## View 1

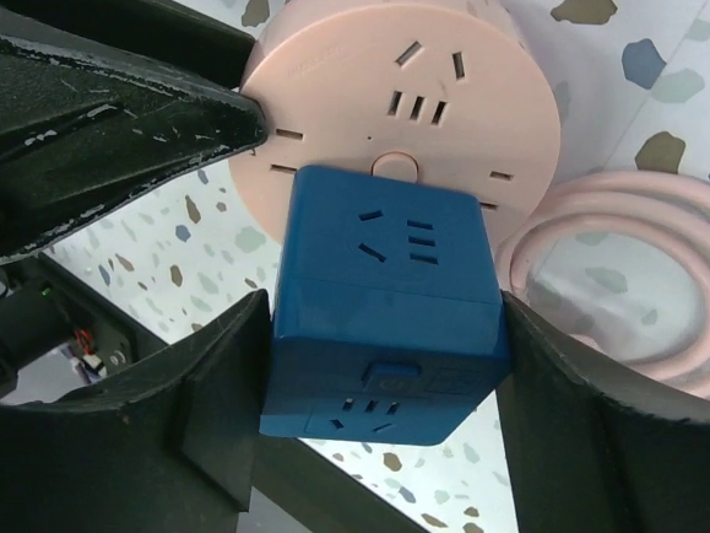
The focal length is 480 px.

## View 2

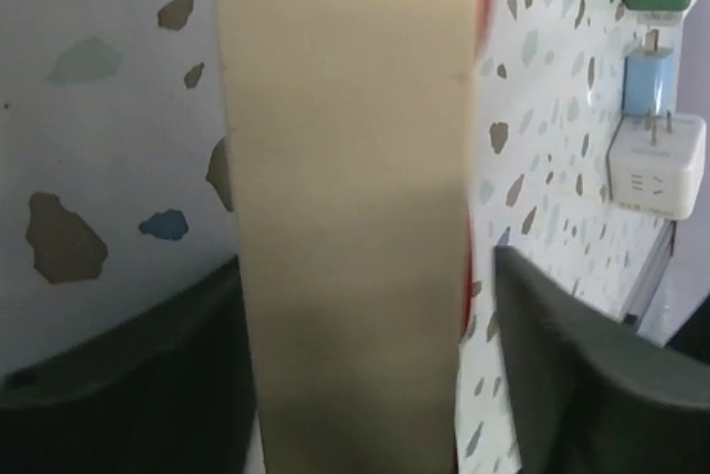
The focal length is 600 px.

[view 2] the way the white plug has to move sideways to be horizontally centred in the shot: left.
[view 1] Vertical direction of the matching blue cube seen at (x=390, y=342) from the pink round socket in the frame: down
